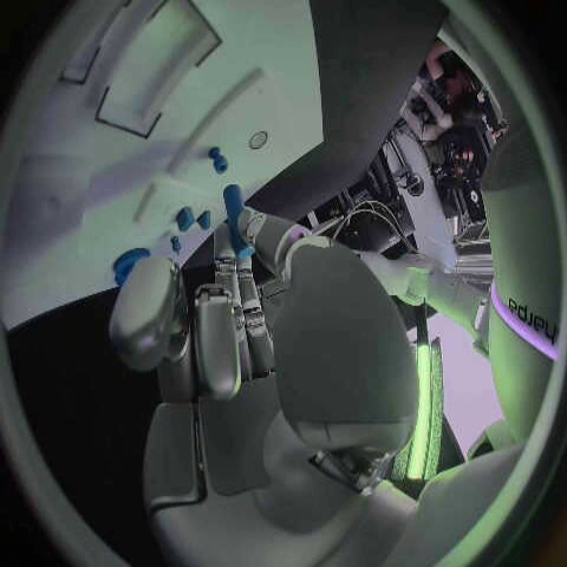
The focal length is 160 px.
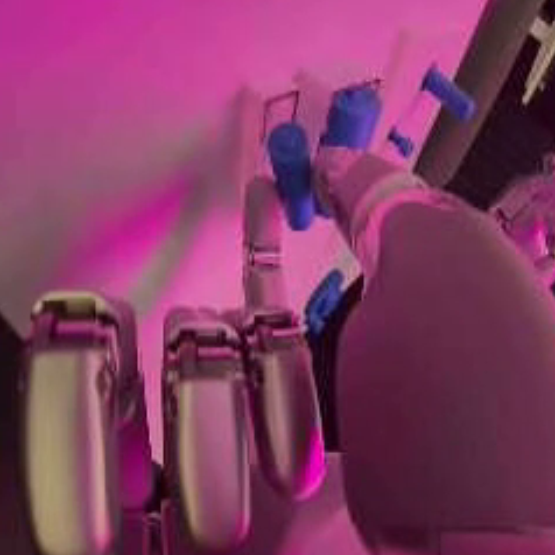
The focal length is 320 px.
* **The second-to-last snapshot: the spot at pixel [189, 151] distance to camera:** 11.2 cm.
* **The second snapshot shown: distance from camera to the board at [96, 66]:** 7.9 cm.
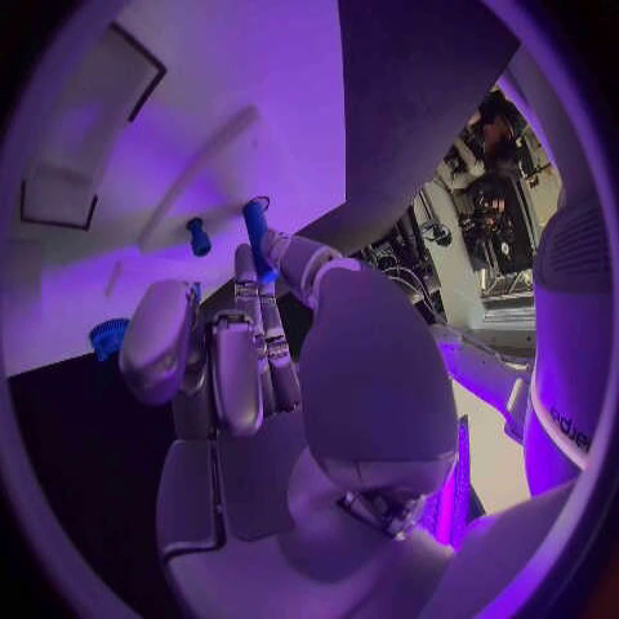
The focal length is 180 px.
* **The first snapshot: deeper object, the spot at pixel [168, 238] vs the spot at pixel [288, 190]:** The spot at pixel [288, 190].
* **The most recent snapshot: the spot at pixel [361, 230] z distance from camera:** 37.4 cm.
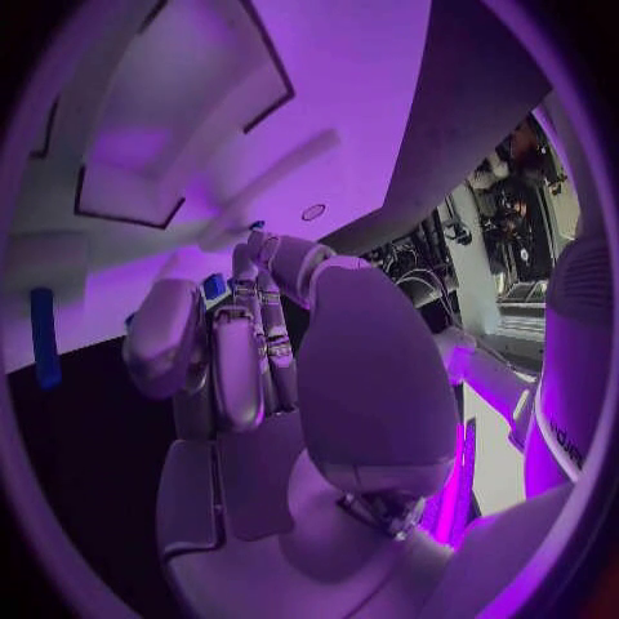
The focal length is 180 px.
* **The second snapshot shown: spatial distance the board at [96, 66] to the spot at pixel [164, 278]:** 9.4 cm.
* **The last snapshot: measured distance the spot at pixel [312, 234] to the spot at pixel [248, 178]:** 12.8 cm.
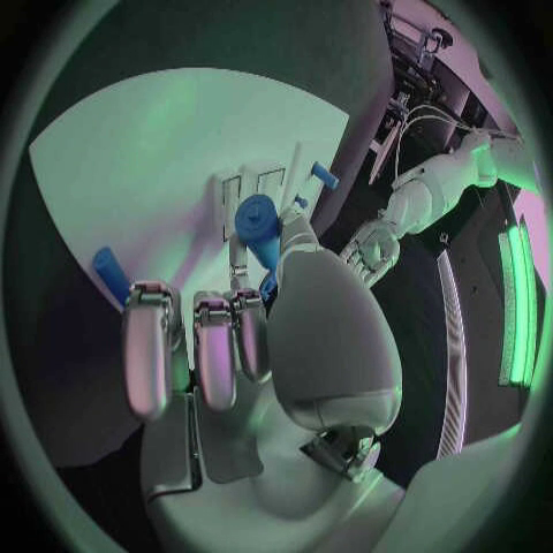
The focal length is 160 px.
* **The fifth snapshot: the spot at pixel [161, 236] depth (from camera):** 10.3 cm.
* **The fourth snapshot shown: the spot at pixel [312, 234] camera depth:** 20.4 cm.
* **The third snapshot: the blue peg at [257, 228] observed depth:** 11.6 cm.
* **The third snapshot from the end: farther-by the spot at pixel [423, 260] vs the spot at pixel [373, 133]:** 39.7 cm.
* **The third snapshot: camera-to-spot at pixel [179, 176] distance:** 7.1 cm.
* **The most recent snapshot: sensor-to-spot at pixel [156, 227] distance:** 9.5 cm.
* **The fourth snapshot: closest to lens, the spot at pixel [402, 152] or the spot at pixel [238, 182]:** The spot at pixel [238, 182].
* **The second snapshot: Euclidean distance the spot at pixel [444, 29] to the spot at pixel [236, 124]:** 19.3 cm.
